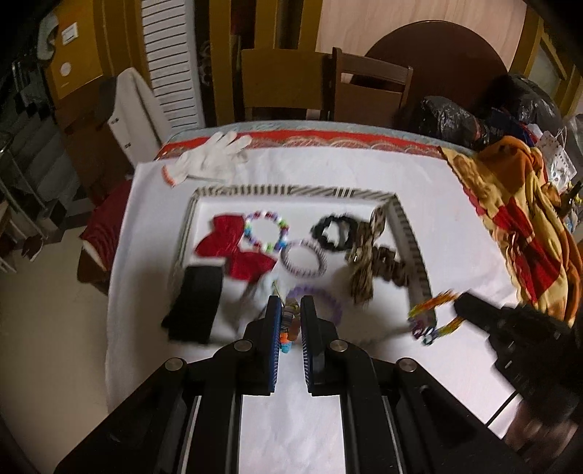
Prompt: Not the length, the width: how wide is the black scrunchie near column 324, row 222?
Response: Around 65mm.

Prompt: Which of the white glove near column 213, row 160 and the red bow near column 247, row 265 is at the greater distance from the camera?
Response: The white glove.

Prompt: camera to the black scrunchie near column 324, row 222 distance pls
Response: Around 338mm.

